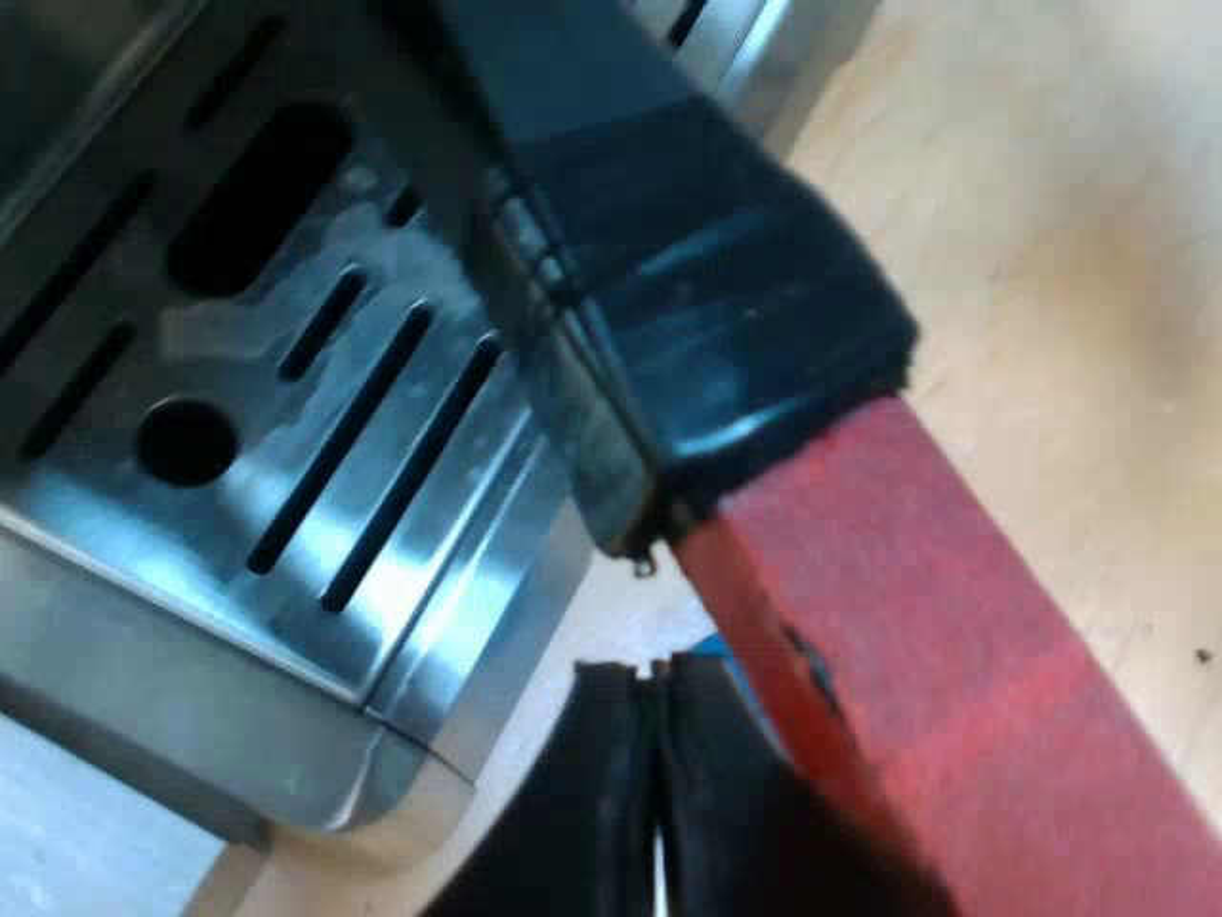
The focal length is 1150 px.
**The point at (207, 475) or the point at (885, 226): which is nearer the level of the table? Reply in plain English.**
Of the point at (207, 475) and the point at (885, 226), the point at (885, 226) is lower.

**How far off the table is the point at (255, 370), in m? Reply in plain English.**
Measured up from the table, the point at (255, 370) is at 0.056 m.

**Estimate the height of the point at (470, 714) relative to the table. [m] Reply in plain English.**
The point at (470, 714) is 0.041 m above the table.

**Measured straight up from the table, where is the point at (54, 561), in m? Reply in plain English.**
The point at (54, 561) is 0.054 m above the table.

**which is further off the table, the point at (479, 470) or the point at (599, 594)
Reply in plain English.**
Of the point at (479, 470) and the point at (599, 594), the point at (479, 470) is higher.

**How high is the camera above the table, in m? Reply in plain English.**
The lens's height over the table is 0.268 m.

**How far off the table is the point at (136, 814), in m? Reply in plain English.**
Relative to the table, the height of the point at (136, 814) is 0.049 m.

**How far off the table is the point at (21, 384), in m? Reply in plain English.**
Measured up from the table, the point at (21, 384) is at 0.056 m.

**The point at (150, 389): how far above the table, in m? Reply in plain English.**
Measured up from the table, the point at (150, 389) is at 0.056 m.

